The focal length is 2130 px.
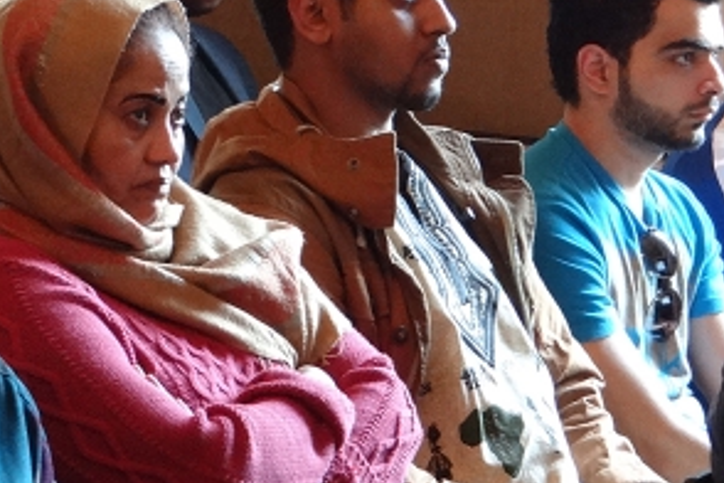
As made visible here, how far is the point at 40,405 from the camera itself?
2087 millimetres

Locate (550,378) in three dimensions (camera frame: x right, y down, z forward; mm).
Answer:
(242, 176, 2726)

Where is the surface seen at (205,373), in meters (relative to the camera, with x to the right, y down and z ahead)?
(-0.16, 0.14, 2.21)

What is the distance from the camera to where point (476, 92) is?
4.16m

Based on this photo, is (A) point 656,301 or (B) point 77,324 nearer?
(B) point 77,324

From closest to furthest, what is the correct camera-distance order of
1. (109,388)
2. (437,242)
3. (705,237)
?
(109,388)
(437,242)
(705,237)

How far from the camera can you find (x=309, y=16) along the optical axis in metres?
2.72

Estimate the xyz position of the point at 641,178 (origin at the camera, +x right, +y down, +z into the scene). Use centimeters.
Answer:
(40, -9, 306)

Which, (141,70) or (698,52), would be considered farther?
(698,52)

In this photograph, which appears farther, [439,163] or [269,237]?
[439,163]

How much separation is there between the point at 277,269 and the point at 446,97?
1921 millimetres

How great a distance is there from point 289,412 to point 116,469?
20 cm

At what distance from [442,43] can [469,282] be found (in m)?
0.32

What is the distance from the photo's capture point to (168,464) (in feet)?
6.80

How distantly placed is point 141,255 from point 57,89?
19cm

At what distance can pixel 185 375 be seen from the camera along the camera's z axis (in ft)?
7.17

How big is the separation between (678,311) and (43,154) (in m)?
1.19

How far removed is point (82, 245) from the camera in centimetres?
220

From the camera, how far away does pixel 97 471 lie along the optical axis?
2.08m

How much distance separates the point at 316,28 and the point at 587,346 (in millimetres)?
579

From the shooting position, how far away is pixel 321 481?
7.16 ft

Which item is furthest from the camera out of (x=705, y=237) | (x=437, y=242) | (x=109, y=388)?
(x=705, y=237)

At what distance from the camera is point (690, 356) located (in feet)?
10.4
